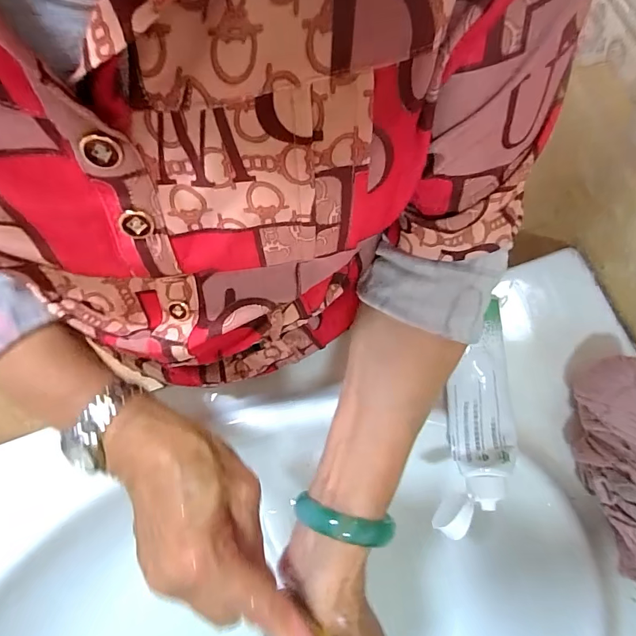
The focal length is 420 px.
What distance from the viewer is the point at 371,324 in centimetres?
26.6

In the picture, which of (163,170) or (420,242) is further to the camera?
(420,242)

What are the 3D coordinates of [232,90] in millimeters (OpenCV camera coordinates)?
(-26, -70, 133)

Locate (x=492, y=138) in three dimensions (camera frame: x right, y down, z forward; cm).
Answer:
(7.7, -7.8, 18.4)

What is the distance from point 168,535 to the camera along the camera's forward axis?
0.685 feet

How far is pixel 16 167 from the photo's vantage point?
144 millimetres

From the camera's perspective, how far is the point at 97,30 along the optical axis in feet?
0.381

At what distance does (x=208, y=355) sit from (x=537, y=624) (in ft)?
1.110

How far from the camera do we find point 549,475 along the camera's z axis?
33.7 centimetres

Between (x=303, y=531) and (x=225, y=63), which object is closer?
(x=225, y=63)

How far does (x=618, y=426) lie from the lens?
30.4cm

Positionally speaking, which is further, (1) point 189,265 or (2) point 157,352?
(2) point 157,352

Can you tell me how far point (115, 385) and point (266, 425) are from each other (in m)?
0.167

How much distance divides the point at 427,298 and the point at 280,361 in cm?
14.6

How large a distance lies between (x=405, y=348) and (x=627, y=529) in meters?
0.223

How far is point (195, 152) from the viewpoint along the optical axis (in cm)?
14.8

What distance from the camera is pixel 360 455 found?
0.250 m

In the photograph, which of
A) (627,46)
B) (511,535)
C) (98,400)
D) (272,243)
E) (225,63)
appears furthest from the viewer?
(511,535)

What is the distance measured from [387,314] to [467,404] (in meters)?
0.139

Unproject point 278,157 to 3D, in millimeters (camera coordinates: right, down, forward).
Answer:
(-14, -57, 153)

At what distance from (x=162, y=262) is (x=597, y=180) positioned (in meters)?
0.365

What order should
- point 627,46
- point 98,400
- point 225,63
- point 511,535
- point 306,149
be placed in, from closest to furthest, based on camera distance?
1. point 225,63
2. point 306,149
3. point 98,400
4. point 627,46
5. point 511,535

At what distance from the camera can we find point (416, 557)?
0.416m
